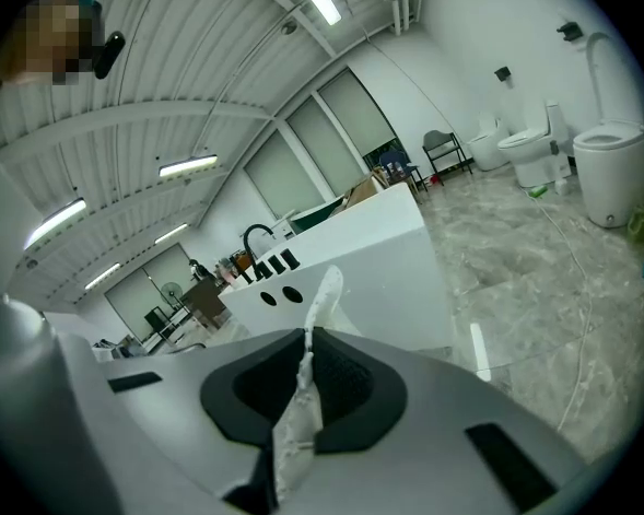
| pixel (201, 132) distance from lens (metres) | 1.8 |
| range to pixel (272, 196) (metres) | 4.1 |
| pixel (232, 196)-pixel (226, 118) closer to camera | pixel (226, 118) |
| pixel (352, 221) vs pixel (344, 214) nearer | pixel (352, 221) |
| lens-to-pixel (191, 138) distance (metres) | 2.0 |
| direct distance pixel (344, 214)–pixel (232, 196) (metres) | 4.7 |
